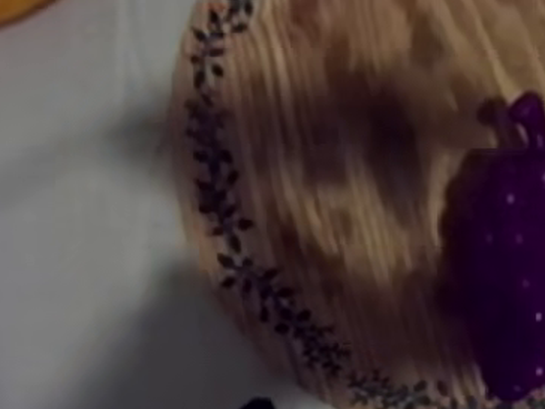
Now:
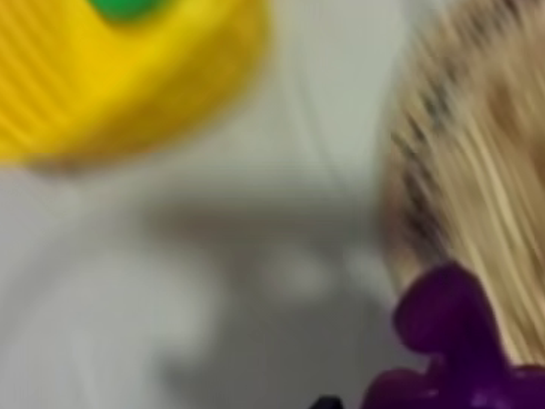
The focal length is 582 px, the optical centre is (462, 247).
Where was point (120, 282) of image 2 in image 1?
out of view
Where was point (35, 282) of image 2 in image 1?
out of view
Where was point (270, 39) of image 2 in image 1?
out of view
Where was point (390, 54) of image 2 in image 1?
out of view
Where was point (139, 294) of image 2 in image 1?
out of view
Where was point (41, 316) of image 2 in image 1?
out of view
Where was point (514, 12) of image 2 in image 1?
out of view
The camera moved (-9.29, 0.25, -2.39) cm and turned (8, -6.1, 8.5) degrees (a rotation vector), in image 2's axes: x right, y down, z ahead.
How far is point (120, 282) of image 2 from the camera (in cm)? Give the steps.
Same point in image 1: out of view, so can't triangulate
Depth by eye ≈ 33.6 cm
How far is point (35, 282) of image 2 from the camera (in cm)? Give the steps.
Same point in image 1: out of view, so can't triangulate
Depth by eye ≈ 33.4 cm
